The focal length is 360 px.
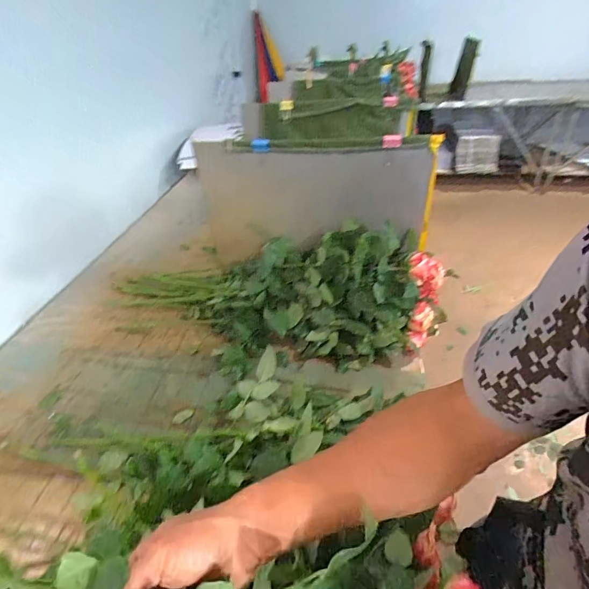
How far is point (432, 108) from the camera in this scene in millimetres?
2099

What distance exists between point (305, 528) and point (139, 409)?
52.3cm

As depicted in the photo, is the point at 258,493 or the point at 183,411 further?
the point at 183,411

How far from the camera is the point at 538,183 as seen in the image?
2356mm

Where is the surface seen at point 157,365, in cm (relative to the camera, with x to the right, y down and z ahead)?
(-30.8, 16.0, 80.8)

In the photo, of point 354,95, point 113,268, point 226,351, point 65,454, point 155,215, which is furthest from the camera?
point 155,215

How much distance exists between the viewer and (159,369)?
799 mm

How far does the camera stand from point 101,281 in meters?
1.057

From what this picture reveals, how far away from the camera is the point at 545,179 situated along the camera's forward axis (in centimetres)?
233.5

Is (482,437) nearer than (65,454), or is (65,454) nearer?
(482,437)

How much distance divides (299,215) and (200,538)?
2.480ft

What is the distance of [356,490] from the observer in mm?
324

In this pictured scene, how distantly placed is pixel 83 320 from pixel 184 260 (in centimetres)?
36.7

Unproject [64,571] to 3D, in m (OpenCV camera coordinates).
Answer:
(-0.180, 0.217, 0.282)

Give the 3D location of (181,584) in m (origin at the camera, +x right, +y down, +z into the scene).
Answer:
(-0.088, 0.226, 0.280)

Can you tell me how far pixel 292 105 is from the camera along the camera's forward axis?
3.131 feet

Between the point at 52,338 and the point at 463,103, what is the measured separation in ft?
7.691

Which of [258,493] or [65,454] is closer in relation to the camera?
[258,493]

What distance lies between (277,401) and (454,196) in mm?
2078

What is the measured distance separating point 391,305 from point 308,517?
1.647ft

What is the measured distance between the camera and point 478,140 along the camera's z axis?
2223mm

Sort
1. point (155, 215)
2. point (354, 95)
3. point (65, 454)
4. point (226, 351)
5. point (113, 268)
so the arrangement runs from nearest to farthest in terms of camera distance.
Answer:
point (65, 454), point (226, 351), point (354, 95), point (113, 268), point (155, 215)

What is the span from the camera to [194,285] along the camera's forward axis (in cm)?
92.5
